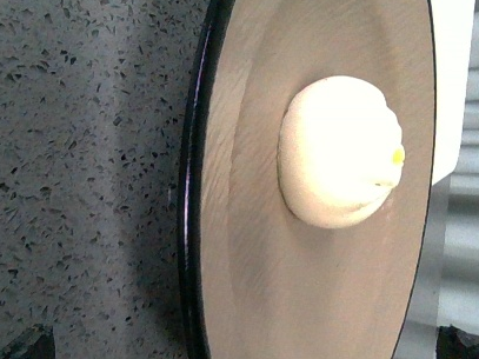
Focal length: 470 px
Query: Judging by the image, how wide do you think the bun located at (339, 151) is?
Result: roughly 4.4 cm
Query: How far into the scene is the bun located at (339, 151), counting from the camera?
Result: roughly 16.0 cm
